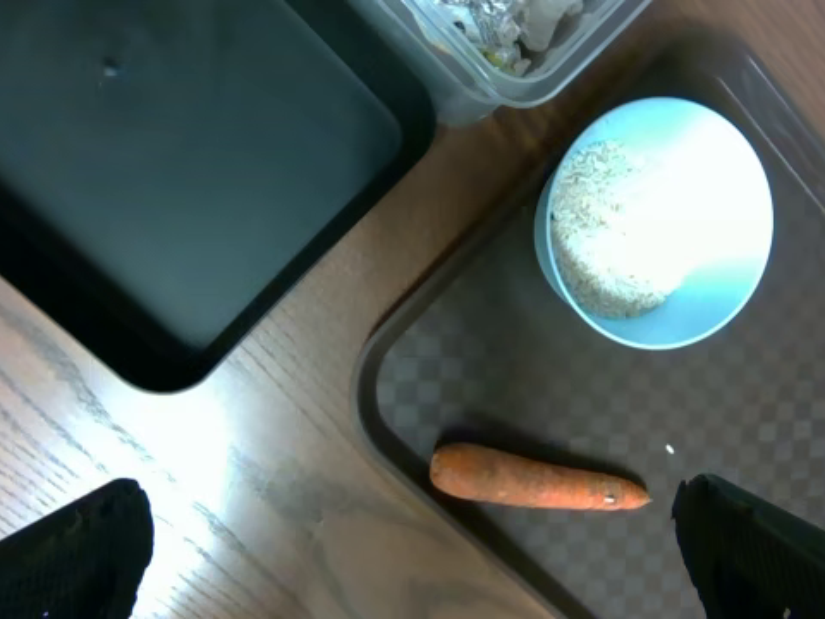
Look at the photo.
- Ignore everything else; how wide is the small light blue bowl seen at (655, 217)?
A) 0.284 m
B) 0.183 m
C) 0.118 m
- C
- I'd like to know the distance between the carrot seen at (533, 478) and the black tray seen at (114, 155).
A) 0.525 m
B) 0.263 m
C) 0.132 m
- B
- What depth would a depth sensor at the camera report for the carrot seen at (533, 478)?
A) 0.422 m
B) 0.290 m
C) 0.614 m
- B
